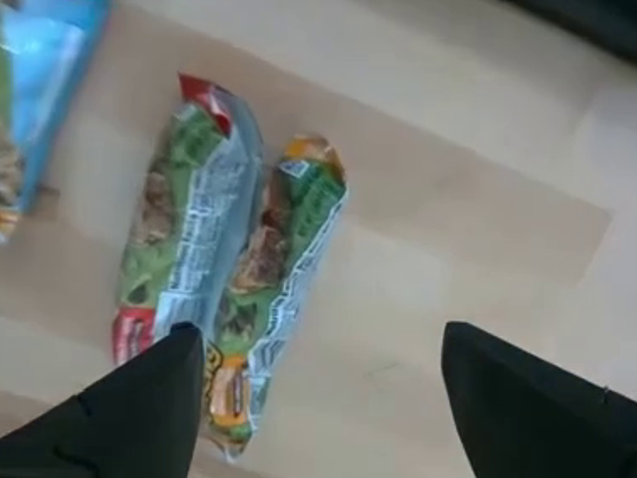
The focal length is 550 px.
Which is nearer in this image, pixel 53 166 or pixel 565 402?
pixel 565 402

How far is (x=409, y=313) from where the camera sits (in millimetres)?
231

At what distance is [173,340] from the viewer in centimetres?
9.3

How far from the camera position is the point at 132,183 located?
8.18 inches

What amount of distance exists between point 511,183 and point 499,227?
1.8cm

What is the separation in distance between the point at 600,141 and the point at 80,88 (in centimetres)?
20.1

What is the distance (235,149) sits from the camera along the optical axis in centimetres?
18.8

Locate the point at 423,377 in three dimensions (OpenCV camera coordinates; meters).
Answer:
(0.045, 0.060, 0.237)

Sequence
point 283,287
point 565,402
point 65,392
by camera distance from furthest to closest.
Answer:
point 65,392 > point 283,287 > point 565,402

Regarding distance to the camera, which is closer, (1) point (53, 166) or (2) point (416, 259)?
(1) point (53, 166)

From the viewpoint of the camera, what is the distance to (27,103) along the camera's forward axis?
7.13 inches

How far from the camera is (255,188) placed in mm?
201

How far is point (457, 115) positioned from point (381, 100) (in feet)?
0.099

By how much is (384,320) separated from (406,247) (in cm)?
3.2

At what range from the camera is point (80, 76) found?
19.6 cm

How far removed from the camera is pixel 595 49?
0.708ft

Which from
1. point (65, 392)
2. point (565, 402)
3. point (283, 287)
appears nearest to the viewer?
point (565, 402)

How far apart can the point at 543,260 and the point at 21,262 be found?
21.1 cm

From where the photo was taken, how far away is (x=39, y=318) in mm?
214

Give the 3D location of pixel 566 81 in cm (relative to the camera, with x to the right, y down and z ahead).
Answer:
(9.4, -6.0, 21.7)

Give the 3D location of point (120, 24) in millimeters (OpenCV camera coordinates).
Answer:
(-71, -77, 196)

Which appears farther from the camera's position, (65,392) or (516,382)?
(65,392)

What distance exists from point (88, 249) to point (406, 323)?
0.433ft
